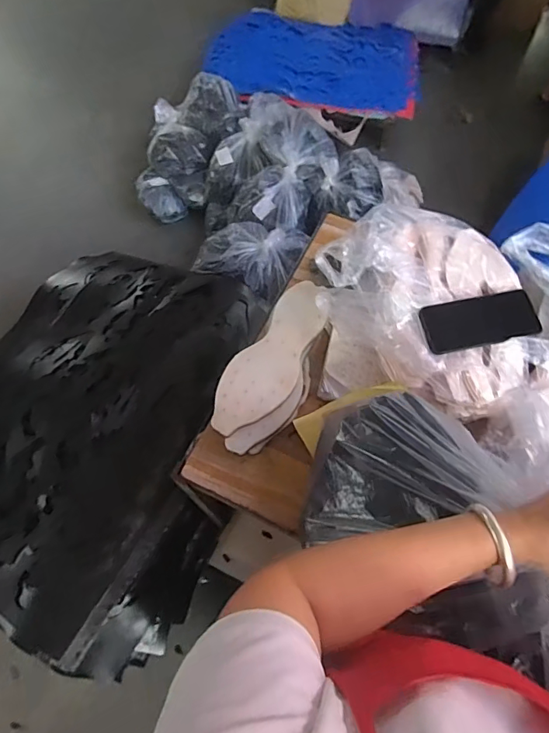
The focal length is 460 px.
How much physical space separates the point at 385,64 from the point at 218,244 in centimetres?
119.7

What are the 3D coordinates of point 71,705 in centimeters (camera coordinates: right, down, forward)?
(-50.5, 84.2, 115.2)

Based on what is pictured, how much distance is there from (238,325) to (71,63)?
1.793 metres

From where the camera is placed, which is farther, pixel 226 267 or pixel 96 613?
pixel 226 267

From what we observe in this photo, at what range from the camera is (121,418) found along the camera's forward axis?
1.032 meters

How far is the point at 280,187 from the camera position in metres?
1.552

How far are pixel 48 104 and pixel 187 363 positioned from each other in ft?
5.686

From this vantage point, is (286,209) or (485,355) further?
(286,209)

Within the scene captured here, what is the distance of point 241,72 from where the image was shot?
1.878 meters

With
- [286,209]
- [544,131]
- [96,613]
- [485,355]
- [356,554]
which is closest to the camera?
[356,554]

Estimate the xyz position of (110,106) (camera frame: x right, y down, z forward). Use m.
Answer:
(-0.765, -1.211, 2.154)

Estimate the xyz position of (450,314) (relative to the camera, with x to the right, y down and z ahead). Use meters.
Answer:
(0.391, -0.115, 1.032)

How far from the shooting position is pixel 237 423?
68.4 centimetres

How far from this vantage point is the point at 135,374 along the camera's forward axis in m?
1.085

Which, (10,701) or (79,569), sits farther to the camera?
(10,701)

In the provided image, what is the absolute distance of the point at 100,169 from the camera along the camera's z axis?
2145mm

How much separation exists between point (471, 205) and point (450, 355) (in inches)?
57.16

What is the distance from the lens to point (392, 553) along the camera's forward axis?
1.245ft

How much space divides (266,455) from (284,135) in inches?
47.53

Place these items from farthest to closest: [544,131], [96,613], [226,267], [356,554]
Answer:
[544,131]
[226,267]
[96,613]
[356,554]

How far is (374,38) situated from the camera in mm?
1944

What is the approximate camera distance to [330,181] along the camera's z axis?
1.559 metres

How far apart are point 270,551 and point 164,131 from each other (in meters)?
1.480
